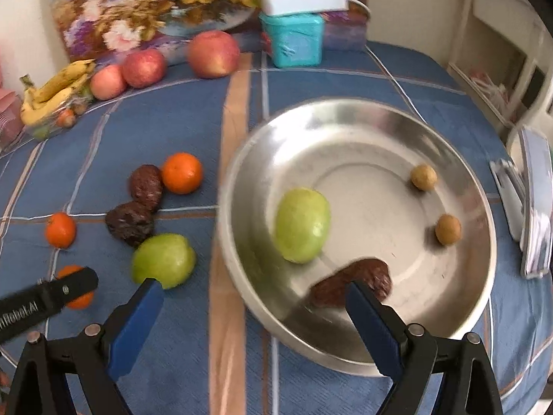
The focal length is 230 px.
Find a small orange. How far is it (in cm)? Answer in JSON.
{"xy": [181, 173], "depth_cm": 18.3}
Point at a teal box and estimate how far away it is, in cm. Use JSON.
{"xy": [293, 39], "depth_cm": 24.7}
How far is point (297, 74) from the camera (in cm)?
27.2
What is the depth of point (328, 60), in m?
0.293
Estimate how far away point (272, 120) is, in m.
0.188
